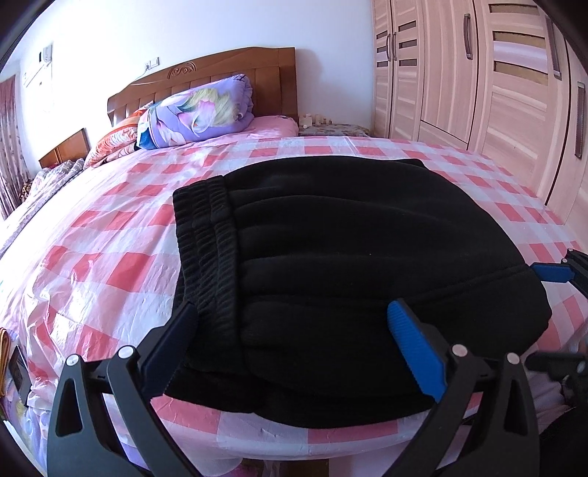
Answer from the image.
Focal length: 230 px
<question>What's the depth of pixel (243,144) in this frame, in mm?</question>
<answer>Depth: 523 millimeters.</answer>
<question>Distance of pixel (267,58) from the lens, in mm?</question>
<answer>That's 1246 millimeters.</answer>
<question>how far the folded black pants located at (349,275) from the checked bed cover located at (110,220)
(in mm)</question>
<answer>roughly 397 millimeters</answer>
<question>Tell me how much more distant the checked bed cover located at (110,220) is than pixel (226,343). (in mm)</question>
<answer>200 millimeters.</answer>
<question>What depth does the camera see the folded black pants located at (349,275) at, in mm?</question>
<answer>The depth is 123 millimeters.</answer>
